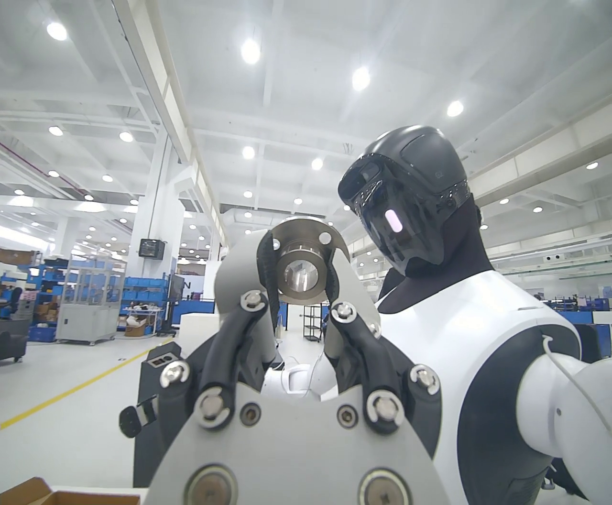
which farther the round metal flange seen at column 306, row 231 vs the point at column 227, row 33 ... the point at column 227, row 33
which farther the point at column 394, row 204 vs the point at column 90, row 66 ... the point at column 90, row 66
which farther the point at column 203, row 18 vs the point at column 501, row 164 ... the point at column 501, row 164
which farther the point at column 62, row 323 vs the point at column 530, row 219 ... the point at column 530, row 219
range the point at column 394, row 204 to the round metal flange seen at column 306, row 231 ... 0.26 meters
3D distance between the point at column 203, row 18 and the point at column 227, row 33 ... 0.36 meters
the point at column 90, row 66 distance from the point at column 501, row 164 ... 8.47 meters
